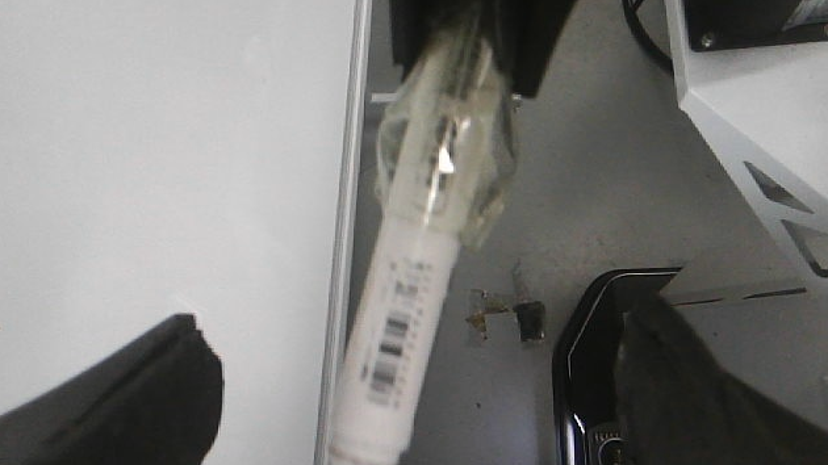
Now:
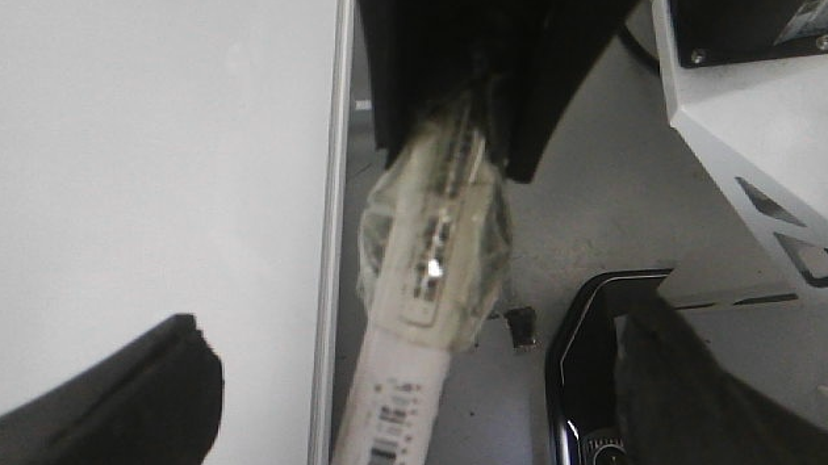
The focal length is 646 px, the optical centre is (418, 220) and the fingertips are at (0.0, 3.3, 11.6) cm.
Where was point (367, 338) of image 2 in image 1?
[382, 229]
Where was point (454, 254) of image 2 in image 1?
[463, 150]
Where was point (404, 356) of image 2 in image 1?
[416, 239]
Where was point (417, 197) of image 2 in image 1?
[430, 99]
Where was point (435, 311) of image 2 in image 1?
[446, 201]
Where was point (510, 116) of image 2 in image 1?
[515, 31]
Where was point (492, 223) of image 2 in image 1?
[498, 132]
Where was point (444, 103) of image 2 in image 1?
[456, 11]
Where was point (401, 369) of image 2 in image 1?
[414, 250]
